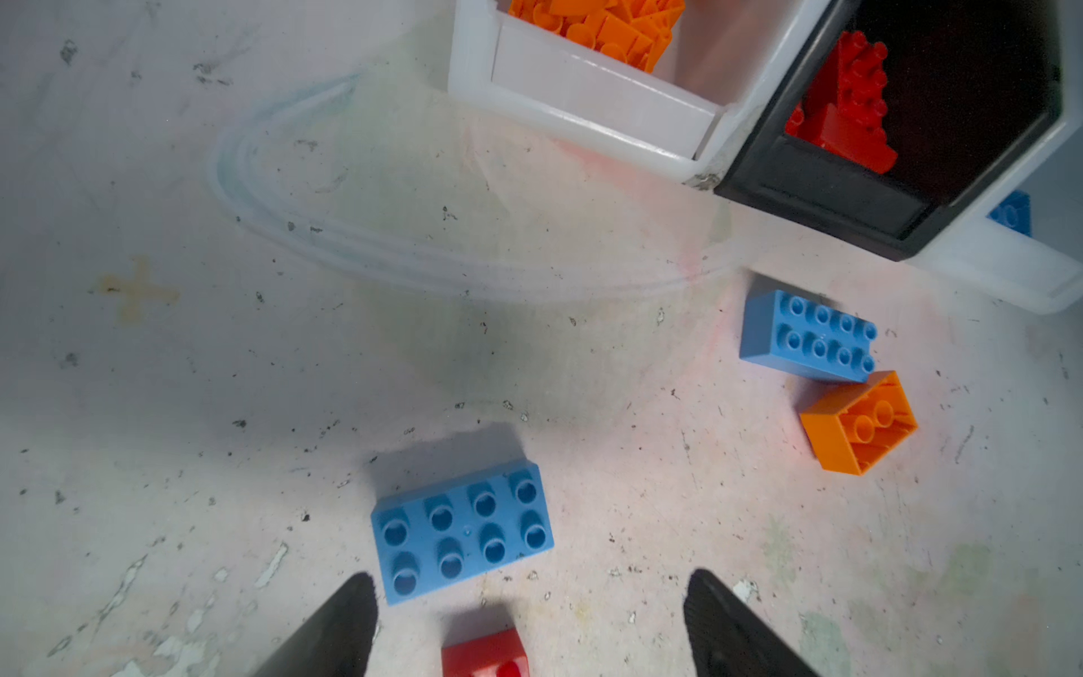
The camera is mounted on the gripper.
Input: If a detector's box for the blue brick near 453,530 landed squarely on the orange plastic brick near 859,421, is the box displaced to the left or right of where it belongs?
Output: right
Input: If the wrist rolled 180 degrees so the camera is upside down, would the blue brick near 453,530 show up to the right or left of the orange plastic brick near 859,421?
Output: right
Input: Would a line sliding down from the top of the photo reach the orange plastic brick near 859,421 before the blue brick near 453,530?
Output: yes
